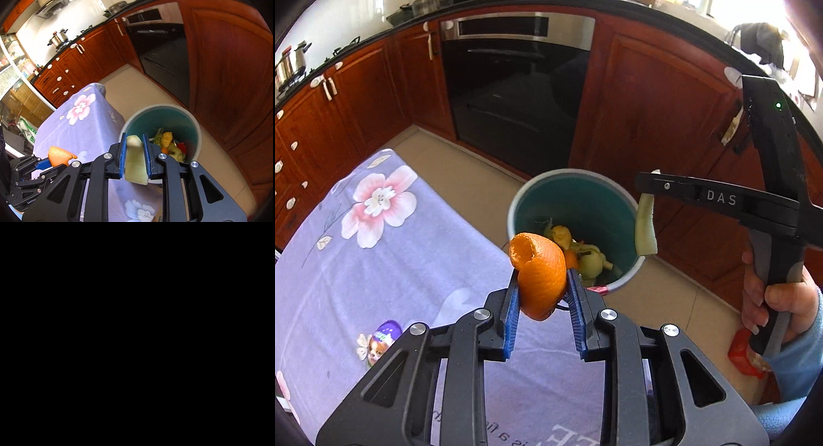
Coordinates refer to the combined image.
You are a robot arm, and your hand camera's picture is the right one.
Weighing the black oven at 515,89 against the purple foil egg wrapper at 385,334 for camera distance, the nearer is the purple foil egg wrapper.
In this image, the depth of the teal trash bin at 528,202 is roughly 37.8 centimeters.
The z-distance from the camera to the spot at pixel 405,93 is 85.8 centimeters.
The distance from the lilac flowered tablecloth at 377,261 to the orange peel at 539,271 is 24.1 centimeters.
Along the camera's viewing axis, the rind at 646,226 is 18.1 centimeters out.
Between the lilac flowered tablecloth at 377,261 and the orange peel at 539,271, the more distant from the lens is the lilac flowered tablecloth.
The camera depth at the spot at pixel 584,391 is 15.4 centimeters.
